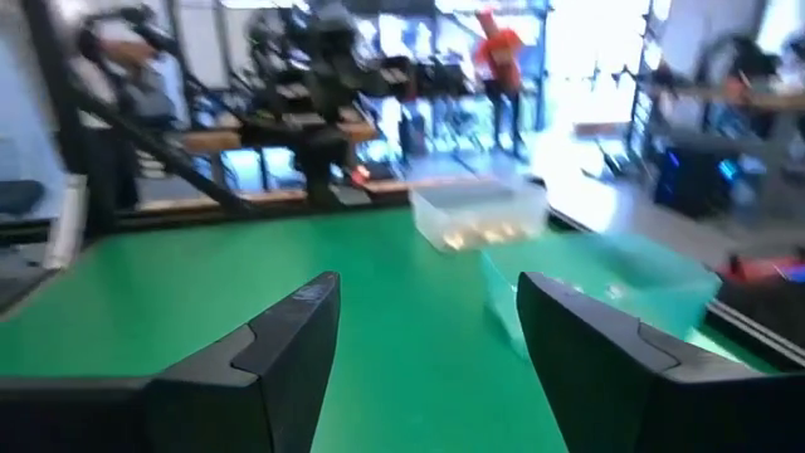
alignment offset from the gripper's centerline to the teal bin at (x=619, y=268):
0.235 metres to the right, 0.151 metres down
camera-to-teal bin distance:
0.460 metres
